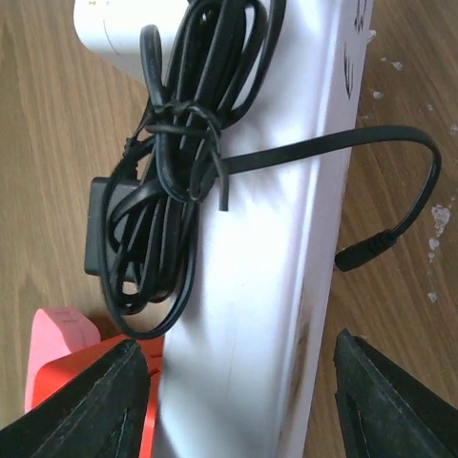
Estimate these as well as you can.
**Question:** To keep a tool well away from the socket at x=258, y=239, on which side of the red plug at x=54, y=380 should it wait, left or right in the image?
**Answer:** left

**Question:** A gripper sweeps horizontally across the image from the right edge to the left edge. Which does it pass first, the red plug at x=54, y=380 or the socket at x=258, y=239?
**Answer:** the socket

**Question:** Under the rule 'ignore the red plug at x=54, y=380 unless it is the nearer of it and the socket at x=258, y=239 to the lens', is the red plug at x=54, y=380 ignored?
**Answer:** yes

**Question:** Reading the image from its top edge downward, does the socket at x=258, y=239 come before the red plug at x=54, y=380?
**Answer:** yes

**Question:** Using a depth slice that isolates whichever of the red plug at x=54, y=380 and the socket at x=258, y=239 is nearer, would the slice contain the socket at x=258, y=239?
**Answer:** yes

